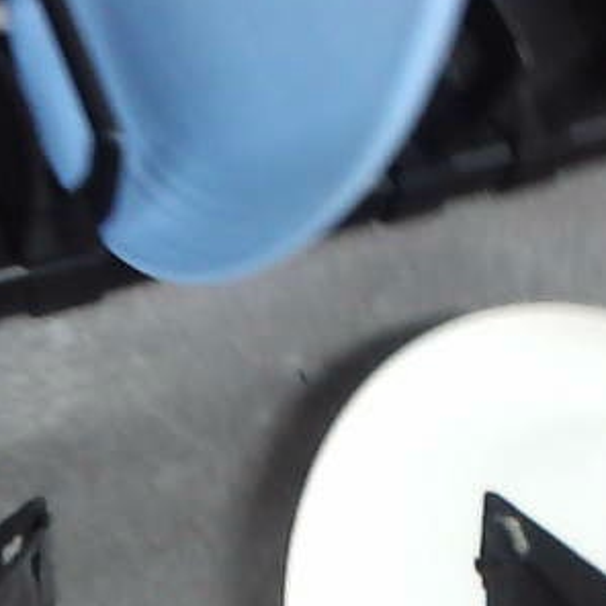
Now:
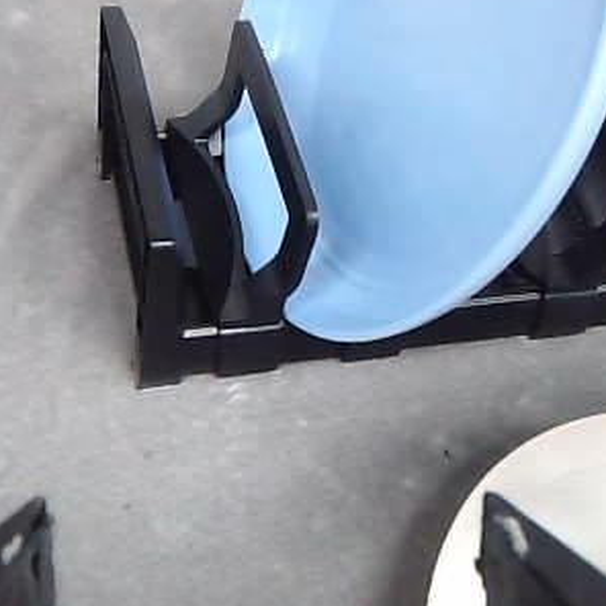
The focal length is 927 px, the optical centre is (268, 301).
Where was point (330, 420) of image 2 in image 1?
[170, 352]
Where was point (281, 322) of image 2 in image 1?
[100, 251]
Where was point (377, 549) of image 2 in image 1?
[232, 495]
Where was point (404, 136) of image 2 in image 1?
[223, 17]
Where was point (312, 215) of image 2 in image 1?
[116, 137]
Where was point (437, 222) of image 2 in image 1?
[269, 132]
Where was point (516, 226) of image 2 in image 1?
[359, 171]
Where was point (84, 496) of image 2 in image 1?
out of view
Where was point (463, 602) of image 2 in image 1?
[325, 553]
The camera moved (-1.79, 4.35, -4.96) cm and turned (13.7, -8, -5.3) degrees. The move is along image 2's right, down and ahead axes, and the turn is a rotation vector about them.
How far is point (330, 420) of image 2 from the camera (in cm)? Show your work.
In image 1: (170, 352)
Lens distortion: small
Without the rotation = (170, 352) rotated by (-13.7, 8, 5.3) degrees = (284, 577)
Disparity in y = 577 - 420 = 157 px
Pixels from centre = 577 - 301 = 276 px
Depth = (focal length * move down - pixels from centre * move ahead) / disparity = (927 * 4.35 - 276 * (-4.96)) / 157 = (4032.45 - (-1368.96)) / 157 = 5401.41 / 157 = 34.4 cm
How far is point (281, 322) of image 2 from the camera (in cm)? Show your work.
In image 1: (100, 251)
Lens distortion: small
Without the rotation = (100, 251) rotated by (-13.7, 8, 5.3) degrees = (225, 464)
Disparity in y = 464 - 322 = 142 px
Pixels from centre = 464 - 301 = 163 px
Depth = (focal length * move down - pixels from centre * move ahead) / disparity = (927 * 4.35 - 163 * (-4.96)) / 142 = (4032.45 - (-808.48)) / 142 = 4840.93 / 142 = 34.1 cm
